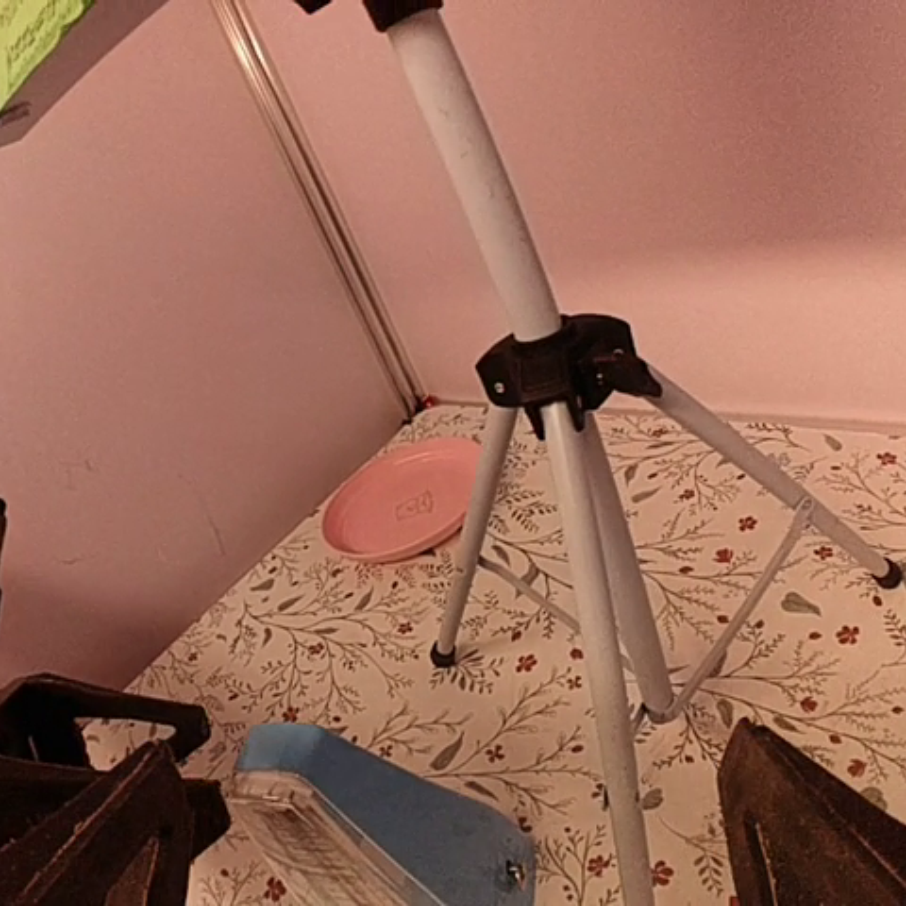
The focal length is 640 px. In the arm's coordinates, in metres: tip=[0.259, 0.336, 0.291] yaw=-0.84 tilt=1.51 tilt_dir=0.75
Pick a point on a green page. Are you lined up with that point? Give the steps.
Green page: at (23, 29)
Spot straight below the gripper: below the image
Error right in the image: about -0.116 m
Error up in the image: about 0.218 m
Image right, in the arm's axes = (cos(yaw), sin(yaw)) = (cos(-0.84), sin(-0.84)) = (0.667, -0.745)
Image up, in the arm's axes = (-sin(yaw), cos(yaw)) = (0.745, 0.667)
Move = error right * image right + error up * image up = -0.116 * (0.667, -0.745) + 0.218 * (0.745, 0.667) = (0.085, 0.232) m
New position = tip + move = (0.259, 0.336) + (0.085, 0.232) = (0.344, 0.568) m
Length of the move = sqrt(0.085^2 + 0.232^2) = 0.247 m
Lined up (within 0.02 m)? 0.247 >= 0.02, so no
